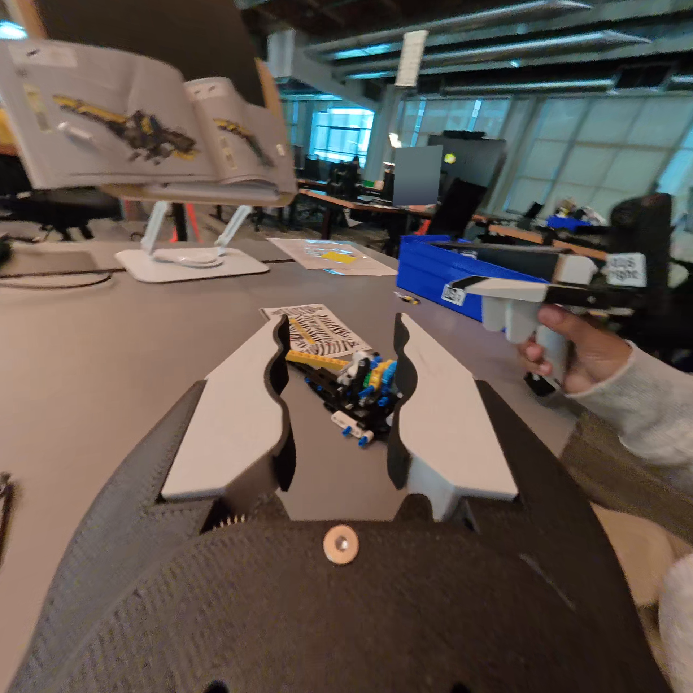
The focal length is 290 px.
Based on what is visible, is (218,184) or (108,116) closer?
(108,116)

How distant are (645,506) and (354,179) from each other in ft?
9.044

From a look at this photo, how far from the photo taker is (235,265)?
1.849 feet

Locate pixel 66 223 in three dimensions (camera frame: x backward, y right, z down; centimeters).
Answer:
(-177.5, -170.6, -75.0)

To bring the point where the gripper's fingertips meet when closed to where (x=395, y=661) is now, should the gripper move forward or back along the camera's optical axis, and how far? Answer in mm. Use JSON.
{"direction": "back", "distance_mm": 114}

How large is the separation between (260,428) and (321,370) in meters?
0.220

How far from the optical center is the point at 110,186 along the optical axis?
341 millimetres

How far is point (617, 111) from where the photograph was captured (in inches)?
191.55

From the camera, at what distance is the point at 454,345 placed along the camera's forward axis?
1.416 ft

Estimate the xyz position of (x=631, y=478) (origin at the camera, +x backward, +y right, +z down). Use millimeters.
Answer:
(-1267, 1243, 575)

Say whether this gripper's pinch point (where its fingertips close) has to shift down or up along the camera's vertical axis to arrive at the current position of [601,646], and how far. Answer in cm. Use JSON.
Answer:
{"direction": "down", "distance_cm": 5.6}

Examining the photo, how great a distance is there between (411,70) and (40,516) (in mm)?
3291

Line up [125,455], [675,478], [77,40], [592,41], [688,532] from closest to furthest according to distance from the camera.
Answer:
1. [125,455]
2. [675,478]
3. [77,40]
4. [688,532]
5. [592,41]

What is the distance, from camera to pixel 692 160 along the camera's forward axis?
4456 mm

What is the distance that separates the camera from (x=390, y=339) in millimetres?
415

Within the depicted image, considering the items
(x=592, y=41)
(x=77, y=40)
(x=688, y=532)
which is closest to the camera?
(x=77, y=40)

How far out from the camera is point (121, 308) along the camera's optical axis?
0.366m

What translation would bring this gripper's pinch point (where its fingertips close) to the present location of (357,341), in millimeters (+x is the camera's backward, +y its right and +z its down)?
(-238, 14, 8)

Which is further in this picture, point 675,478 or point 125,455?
point 675,478

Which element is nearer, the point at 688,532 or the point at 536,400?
the point at 536,400

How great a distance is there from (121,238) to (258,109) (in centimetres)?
314.2

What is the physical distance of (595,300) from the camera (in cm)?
25.0

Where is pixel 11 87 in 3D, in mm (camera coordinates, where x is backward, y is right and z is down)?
(-285, -328, -254)

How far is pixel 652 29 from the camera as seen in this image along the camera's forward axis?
10.626 ft

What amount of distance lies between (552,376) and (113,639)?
1.207 feet

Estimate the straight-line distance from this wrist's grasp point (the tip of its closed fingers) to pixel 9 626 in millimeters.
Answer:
200

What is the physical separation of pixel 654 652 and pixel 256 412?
259 mm
